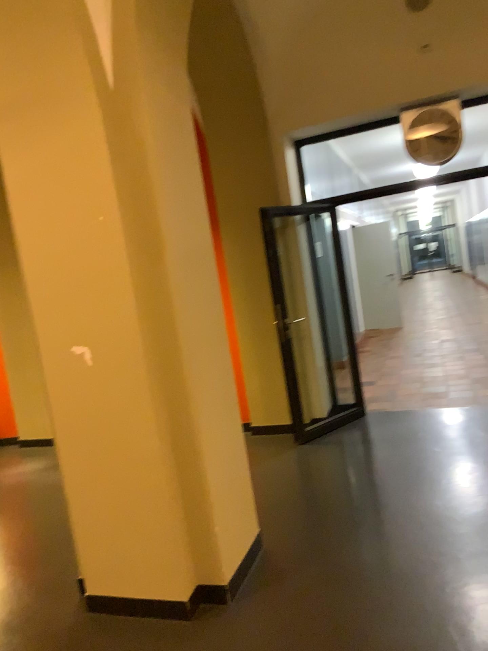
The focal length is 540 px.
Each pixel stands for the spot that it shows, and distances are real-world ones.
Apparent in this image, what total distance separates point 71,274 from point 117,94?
31.7 inches

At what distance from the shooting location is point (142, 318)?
239 cm

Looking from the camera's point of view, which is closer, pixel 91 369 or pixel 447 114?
pixel 91 369

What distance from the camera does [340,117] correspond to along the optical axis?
4.58 metres

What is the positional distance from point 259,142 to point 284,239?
0.89 meters

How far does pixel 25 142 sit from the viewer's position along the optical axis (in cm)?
239

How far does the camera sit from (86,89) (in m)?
2.24

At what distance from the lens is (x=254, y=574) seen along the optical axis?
2.69 meters

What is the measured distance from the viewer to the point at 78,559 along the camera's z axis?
262 centimetres

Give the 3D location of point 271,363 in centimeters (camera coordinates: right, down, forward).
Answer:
(26, 41, 490)

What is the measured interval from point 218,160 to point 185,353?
9.23ft

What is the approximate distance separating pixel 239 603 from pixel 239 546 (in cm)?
28

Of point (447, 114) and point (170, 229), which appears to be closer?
point (170, 229)

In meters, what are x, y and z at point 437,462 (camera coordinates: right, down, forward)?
(1.33, 0.99, 3.72)

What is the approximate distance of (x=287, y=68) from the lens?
181 inches

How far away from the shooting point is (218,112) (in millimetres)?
4734

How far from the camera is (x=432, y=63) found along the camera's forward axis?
4.30 metres

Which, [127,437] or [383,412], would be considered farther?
[383,412]

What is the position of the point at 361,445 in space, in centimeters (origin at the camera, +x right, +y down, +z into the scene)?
(94, 101, 432)

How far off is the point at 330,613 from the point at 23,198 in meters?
2.25

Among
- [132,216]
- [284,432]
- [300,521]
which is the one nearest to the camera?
[132,216]

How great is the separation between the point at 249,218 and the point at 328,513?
2629 mm

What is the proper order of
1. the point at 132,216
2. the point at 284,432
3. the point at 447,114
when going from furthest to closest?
1. the point at 284,432
2. the point at 447,114
3. the point at 132,216
